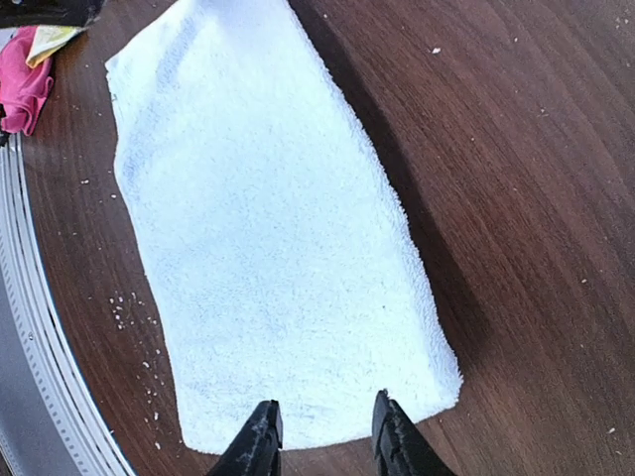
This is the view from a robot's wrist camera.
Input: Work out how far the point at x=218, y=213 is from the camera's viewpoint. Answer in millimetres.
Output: 206 millimetres
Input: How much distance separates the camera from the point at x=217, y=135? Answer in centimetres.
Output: 20.5 centimetres
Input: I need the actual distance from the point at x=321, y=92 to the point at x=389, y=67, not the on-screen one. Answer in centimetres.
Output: 4.5 centimetres
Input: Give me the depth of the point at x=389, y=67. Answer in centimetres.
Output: 18.3 centimetres
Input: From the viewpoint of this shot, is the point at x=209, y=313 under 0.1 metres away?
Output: no
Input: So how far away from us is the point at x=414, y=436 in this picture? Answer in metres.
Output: 0.068 metres
